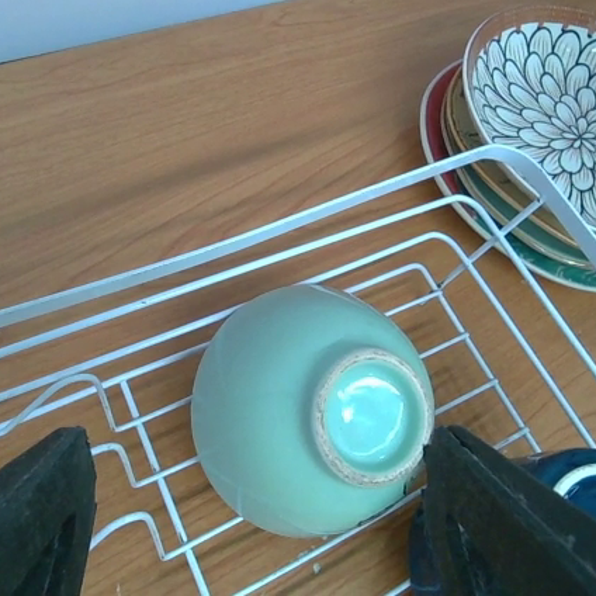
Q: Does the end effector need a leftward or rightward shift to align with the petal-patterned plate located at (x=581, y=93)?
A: right
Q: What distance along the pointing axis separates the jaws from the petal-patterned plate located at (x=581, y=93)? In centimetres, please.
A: ~35.8 cm
